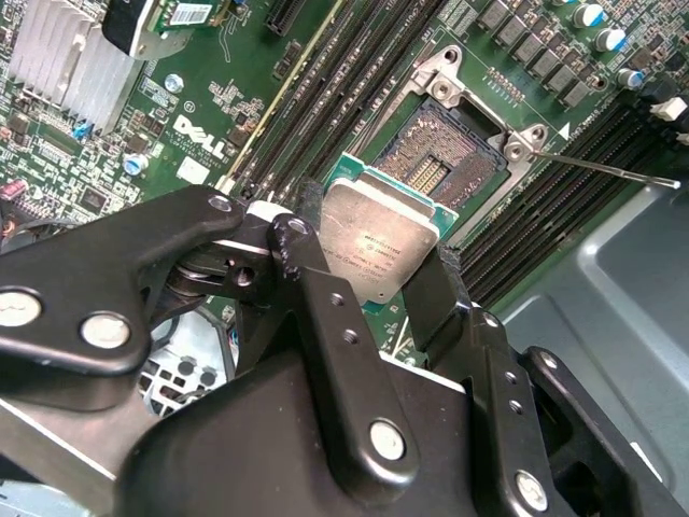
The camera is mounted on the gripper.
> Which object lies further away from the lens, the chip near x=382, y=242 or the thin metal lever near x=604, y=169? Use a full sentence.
Ranking the chip near x=382, y=242 and the thin metal lever near x=604, y=169 by depth, the farther comes out as the thin metal lever.
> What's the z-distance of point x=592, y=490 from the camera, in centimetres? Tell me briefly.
Looking through the camera, point x=592, y=490 is about 9.0 cm away.
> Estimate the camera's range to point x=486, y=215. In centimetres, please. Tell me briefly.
Measured from the camera, point x=486, y=215 is 22.1 cm away.
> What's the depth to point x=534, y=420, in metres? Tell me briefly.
The camera sees point x=534, y=420 at a depth of 0.085 m.
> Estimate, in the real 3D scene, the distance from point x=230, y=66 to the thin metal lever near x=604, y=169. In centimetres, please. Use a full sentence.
Point x=230, y=66 and the thin metal lever near x=604, y=169 are 17.9 cm apart.
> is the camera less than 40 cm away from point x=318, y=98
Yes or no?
Yes
